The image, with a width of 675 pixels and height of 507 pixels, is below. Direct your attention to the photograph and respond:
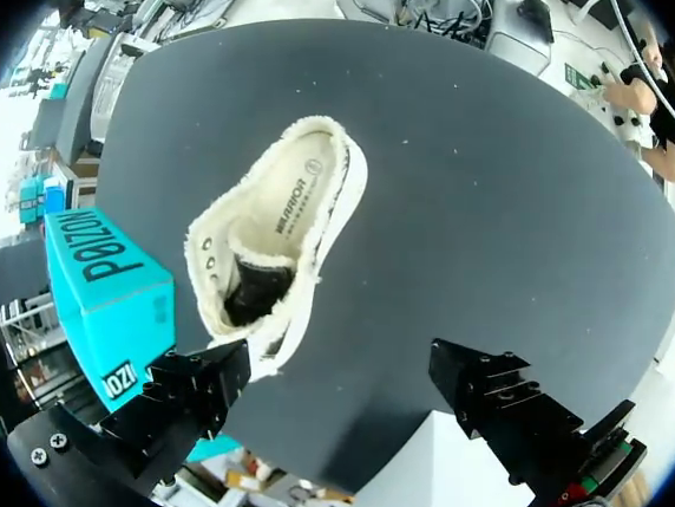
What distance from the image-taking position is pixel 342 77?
19.8 centimetres

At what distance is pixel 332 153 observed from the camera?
0.180 metres

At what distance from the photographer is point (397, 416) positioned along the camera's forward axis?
242 millimetres

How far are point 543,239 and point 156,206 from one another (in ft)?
1.572

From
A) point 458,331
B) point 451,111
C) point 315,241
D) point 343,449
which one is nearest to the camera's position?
point 315,241

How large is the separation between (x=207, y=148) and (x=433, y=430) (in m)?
0.410

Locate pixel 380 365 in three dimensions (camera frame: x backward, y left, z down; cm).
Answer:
(-23.7, -4.4, 11.5)

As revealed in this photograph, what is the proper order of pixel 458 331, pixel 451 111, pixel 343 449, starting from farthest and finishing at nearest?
pixel 343 449, pixel 458 331, pixel 451 111

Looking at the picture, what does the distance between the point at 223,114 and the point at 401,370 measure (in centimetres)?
34.9

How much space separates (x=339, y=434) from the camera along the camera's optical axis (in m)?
0.271

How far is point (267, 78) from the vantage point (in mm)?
219

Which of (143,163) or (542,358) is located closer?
(542,358)

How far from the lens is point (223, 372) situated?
0.073 meters

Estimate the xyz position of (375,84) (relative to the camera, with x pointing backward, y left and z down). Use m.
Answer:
(-0.192, -0.035, -0.157)

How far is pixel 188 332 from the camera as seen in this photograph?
1.038 ft

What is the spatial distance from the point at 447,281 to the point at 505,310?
68mm

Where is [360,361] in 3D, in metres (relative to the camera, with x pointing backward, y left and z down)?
(-0.242, -0.024, 0.111)

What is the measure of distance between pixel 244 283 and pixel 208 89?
0.266 metres

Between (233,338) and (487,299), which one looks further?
(487,299)

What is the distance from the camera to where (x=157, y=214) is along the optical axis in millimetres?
298

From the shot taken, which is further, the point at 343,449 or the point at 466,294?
the point at 343,449

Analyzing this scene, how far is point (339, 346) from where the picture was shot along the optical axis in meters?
0.246

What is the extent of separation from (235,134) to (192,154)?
74 mm
